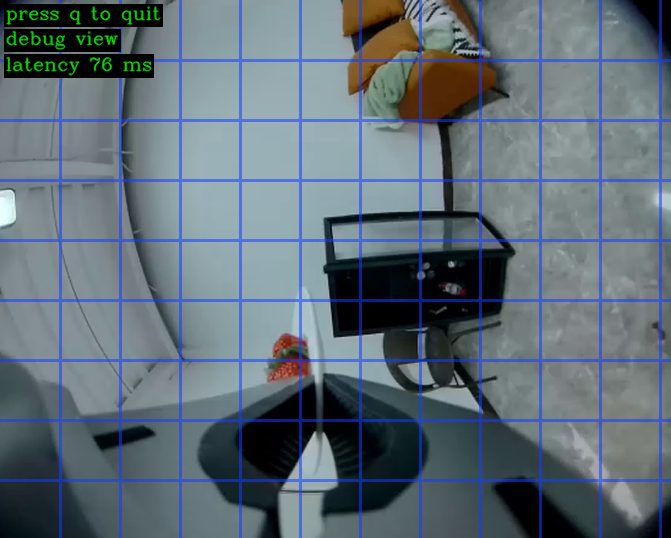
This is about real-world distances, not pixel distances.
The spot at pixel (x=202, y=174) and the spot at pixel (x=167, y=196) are 15.3 inches apart.
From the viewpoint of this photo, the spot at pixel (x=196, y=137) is 40.3 inches away.
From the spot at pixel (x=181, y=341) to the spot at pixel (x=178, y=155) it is 69.8 inches.
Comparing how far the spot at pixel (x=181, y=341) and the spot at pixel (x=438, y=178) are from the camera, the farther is the spot at pixel (x=181, y=341).
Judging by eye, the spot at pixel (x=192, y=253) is 49.7 inches from the camera.
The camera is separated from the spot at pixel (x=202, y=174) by 43.8 inches.
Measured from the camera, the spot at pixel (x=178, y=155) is 40.8 inches away.
